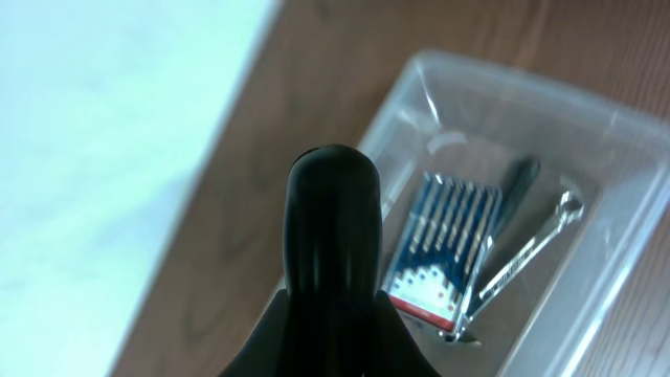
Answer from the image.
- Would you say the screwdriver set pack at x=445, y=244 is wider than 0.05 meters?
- Yes
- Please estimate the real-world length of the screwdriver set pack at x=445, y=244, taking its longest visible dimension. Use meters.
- Approx. 0.136 meters
